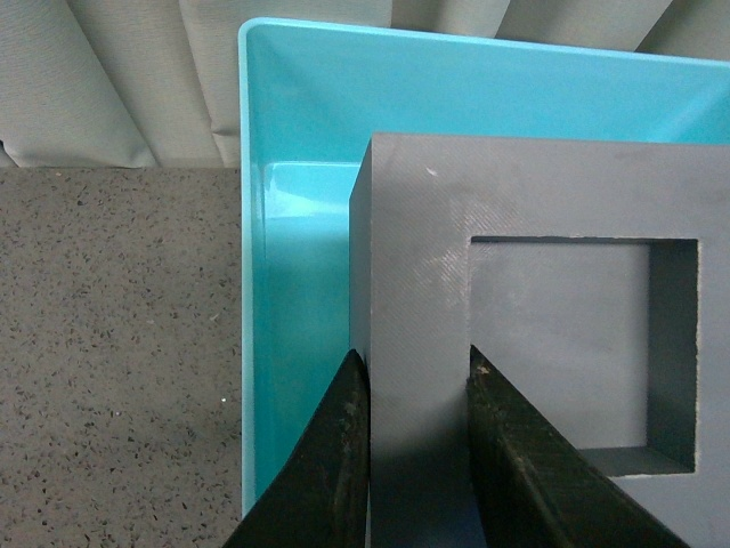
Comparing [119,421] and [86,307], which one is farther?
[86,307]

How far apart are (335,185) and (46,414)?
212 millimetres

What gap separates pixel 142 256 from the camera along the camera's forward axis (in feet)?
0.891

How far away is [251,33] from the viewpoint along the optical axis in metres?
0.221

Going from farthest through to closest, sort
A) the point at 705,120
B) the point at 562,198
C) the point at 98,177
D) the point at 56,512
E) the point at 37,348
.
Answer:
the point at 705,120 → the point at 98,177 → the point at 37,348 → the point at 56,512 → the point at 562,198

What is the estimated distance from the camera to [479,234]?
0.089 m

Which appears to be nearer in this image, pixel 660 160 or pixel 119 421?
pixel 660 160

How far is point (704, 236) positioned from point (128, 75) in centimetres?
27.7

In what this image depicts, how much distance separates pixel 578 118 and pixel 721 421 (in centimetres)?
26.9

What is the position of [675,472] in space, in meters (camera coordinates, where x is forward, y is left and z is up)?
(0.095, -0.066, -0.040)

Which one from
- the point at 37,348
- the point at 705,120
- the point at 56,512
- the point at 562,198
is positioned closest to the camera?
the point at 562,198

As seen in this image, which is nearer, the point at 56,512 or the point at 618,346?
the point at 618,346

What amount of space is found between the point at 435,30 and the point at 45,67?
20.3cm

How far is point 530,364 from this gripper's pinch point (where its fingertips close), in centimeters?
2.8

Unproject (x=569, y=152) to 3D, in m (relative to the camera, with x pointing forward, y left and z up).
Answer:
(0.092, -0.042, 0.026)

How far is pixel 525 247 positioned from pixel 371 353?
0.146ft

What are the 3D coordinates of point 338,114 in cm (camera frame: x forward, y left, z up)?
(28.2, 1.6, 10.3)

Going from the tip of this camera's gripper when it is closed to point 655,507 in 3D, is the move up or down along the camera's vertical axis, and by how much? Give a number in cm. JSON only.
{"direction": "down", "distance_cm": 2.9}

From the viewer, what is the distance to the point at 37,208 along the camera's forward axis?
0.895ft

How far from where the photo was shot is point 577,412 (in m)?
0.105

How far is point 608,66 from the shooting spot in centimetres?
27.9

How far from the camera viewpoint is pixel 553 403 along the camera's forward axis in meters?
0.104

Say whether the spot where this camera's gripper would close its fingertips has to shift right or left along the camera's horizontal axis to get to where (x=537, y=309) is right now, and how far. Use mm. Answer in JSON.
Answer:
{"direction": "right", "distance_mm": 30}

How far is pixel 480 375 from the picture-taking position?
8.9cm

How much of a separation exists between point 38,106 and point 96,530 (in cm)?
21.1

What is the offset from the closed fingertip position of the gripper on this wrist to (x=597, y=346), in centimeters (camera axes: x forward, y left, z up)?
(0.4, -4.4, 0.3)

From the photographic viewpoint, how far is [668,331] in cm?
10.3
